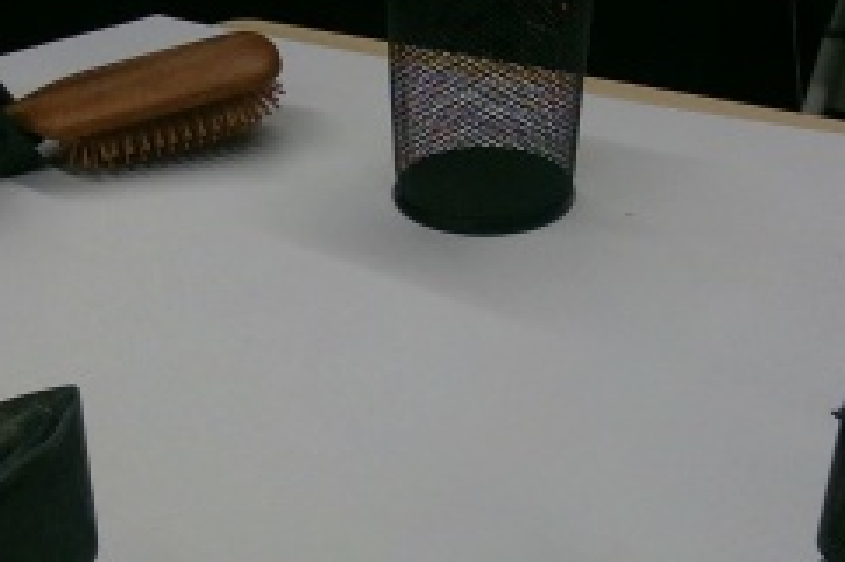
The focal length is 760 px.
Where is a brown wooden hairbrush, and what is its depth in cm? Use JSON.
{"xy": [172, 99], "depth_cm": 37.9}
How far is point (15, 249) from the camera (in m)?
0.329
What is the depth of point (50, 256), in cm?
32.2
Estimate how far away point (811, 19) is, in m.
1.547
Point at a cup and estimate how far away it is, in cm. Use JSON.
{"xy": [487, 8], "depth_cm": 26.6}
